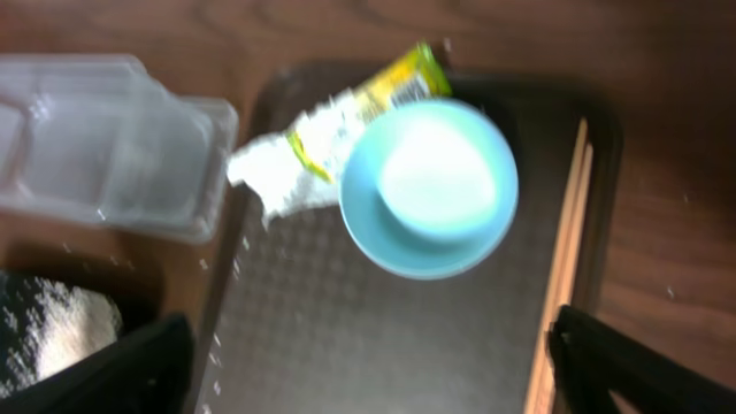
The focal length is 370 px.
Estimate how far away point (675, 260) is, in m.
0.24
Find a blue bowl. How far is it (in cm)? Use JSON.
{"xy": [422, 258], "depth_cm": 27.4}
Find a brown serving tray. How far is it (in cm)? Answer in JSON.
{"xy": [343, 338], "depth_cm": 29.9}
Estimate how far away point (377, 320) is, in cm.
29.2
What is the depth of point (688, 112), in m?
0.25
